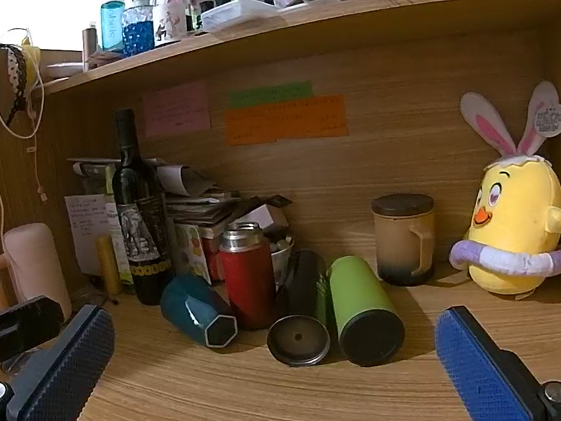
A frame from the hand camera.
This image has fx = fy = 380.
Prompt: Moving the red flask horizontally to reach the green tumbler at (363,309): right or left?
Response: right

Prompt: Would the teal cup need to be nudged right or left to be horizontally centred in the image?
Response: right

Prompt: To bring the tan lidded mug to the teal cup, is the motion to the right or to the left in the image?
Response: left

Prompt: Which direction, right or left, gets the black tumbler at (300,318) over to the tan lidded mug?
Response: right

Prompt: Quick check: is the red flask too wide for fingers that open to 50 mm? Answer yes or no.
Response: yes

